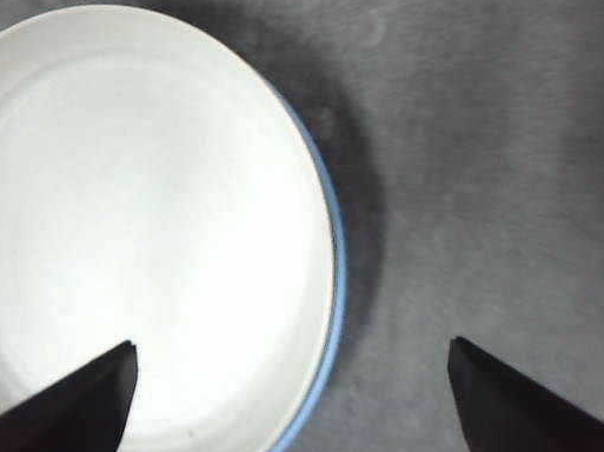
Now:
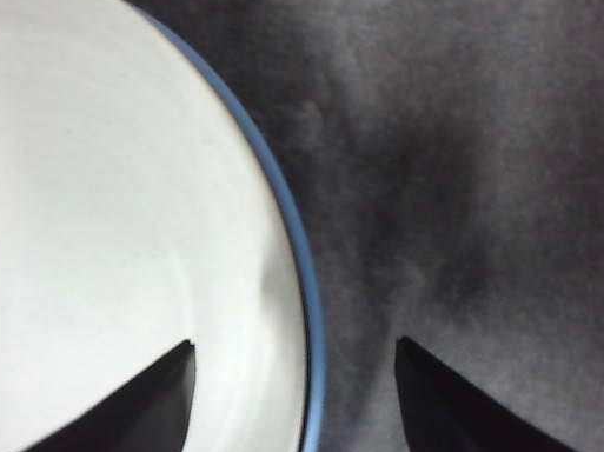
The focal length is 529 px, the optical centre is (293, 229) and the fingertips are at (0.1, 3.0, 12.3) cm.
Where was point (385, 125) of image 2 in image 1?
[375, 121]
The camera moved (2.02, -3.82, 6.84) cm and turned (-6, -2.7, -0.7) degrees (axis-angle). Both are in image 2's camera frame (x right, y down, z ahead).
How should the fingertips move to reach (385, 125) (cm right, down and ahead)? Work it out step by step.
Match in image 1: (375, 121)
Lens distortion: small
Corrected for the turn = (375, 121) rotated by (6, 2.7, 0.7) degrees = (405, 62)
Parallax in y = 62 - 125 = -63 px
Pixels from centre = 62 - 229 = -167 px
Depth = (focal length * move down - pixels from centre * move ahead) / parallax = (529 * (-3.82) - (-167) * 6.84) / (-63) = (-2020.78 - (-1142.28)) / (-63) = -878.5 / (-63) = 13.9 cm
Right of the camera = (x - centre x) * depth / focal length = (385 - 293) * 13.9 / 529 = 2.4 cm
Down from the camera = (y - centre y) * depth / focal length = (125 - 229) * 13.9 / 529 = -2.7 cm
From the fingertips = (right, down, depth) - fingertips = (2.4, -2.7, 13.9) - (0.1, 3.0, 12.3) = (2.3, -5.7, 1.6) cm
Would closing now pinch that exact spot? no
